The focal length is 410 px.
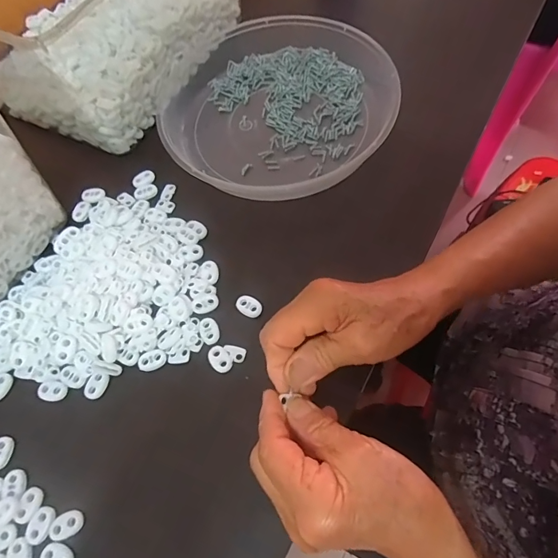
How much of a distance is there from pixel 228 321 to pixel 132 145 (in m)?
0.233

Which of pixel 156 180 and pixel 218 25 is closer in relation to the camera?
pixel 156 180

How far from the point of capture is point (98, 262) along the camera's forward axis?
359 millimetres

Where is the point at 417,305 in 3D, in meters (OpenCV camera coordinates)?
(0.086, 0.017, 0.250)

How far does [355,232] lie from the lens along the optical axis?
0.382 meters

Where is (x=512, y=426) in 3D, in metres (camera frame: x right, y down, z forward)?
(0.177, 0.111, 0.304)

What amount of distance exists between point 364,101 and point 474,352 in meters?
0.284

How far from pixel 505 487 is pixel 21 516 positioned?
0.342m

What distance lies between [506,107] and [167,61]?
908mm

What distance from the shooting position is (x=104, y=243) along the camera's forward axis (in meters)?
0.369

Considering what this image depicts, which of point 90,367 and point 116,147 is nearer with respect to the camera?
point 90,367

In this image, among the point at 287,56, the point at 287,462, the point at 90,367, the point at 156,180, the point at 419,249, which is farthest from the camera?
the point at 287,56

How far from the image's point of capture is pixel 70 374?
0.334 metres

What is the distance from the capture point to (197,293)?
0.350 metres

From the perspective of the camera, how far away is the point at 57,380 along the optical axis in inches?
13.11

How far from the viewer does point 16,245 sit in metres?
0.368

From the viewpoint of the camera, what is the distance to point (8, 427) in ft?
1.058

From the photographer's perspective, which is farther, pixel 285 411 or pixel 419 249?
pixel 419 249

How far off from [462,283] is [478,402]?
0.453 feet

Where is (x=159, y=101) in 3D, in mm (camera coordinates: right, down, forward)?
(-128, -190, 444)

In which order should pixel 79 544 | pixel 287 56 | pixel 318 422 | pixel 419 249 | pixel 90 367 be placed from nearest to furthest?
pixel 318 422 < pixel 79 544 < pixel 90 367 < pixel 419 249 < pixel 287 56

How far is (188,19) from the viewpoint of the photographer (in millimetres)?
432

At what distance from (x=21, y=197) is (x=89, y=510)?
253 mm
